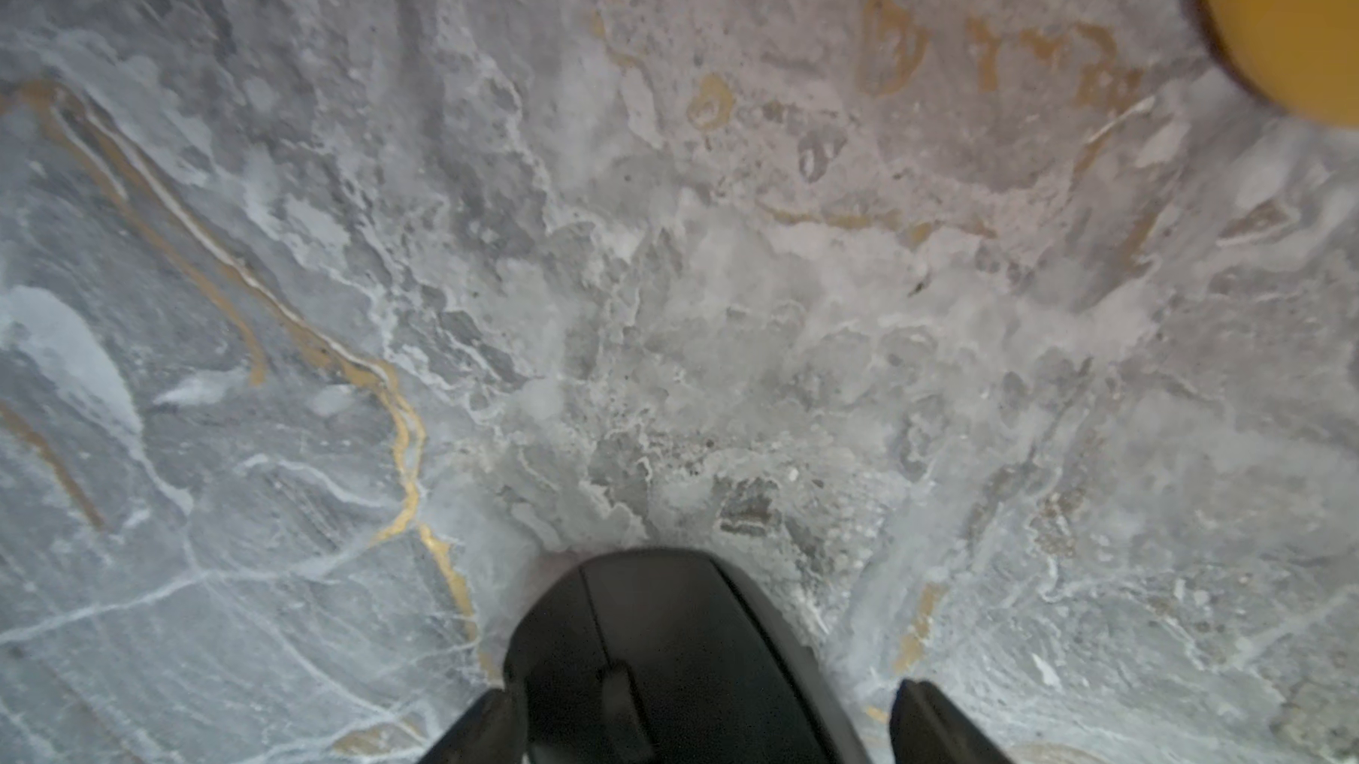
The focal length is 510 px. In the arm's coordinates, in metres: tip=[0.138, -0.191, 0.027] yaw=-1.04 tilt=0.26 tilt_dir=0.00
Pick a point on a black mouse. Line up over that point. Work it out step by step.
Black mouse: at (694, 745)
Going straight down, the gripper lands at: (709, 701)
Gap right in the picture: about -0.004 m
Gap up in the picture: about -0.002 m
Picture right, in the arm's axes = (cos(yaw), sin(yaw)) = (cos(-1.04), sin(-1.04)) = (0.506, -0.862)
Picture up, in the arm's axes = (-sin(yaw), cos(yaw)) = (0.862, 0.506)
Move = gap right * picture right + gap up * picture up = -0.004 * (0.506, -0.862) + (-0.002) * (0.862, 0.506) = (-0.004, 0.002) m
Target = tip + move = (0.138, -0.191) + (-0.004, 0.002) = (0.134, -0.189) m
Distance to move = sqrt((-0.004)^2 + 0.002^2) = 0.004 m
Lined up already (within 0.02 m)? 0.004 < 0.02, so yes
